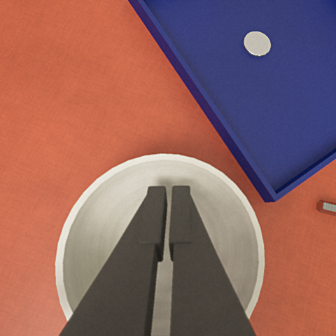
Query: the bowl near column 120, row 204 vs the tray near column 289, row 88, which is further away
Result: the tray
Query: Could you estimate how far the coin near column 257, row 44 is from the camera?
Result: around 15.7 cm
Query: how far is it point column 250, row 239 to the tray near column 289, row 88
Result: around 11.9 cm
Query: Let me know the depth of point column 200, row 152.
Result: around 14.5 cm
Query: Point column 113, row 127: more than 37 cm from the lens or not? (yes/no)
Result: no
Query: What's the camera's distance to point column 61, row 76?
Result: around 15.5 cm
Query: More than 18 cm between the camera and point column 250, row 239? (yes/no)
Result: no
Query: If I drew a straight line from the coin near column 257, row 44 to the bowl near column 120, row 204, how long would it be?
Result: around 15.5 cm
